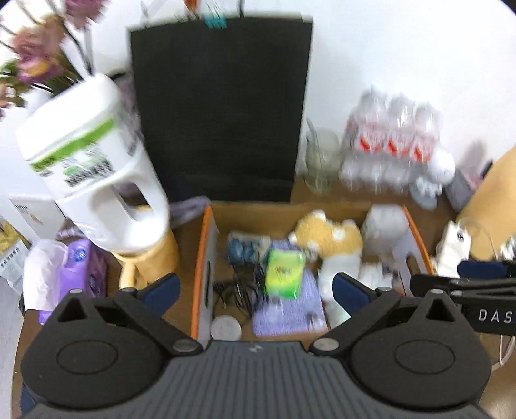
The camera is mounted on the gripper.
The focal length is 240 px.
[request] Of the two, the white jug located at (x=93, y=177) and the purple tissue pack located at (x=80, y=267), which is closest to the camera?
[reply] The white jug
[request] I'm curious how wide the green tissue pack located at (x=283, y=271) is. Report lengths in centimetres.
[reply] 5.0 cm
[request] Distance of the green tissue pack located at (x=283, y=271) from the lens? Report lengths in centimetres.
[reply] 32.1 cm
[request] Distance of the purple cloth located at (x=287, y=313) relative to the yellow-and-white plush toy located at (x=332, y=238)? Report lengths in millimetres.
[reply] 120 mm
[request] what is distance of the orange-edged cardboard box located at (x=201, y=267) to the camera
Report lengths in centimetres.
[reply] 28.3 cm
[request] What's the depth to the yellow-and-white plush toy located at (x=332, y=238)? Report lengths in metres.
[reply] 0.327 m
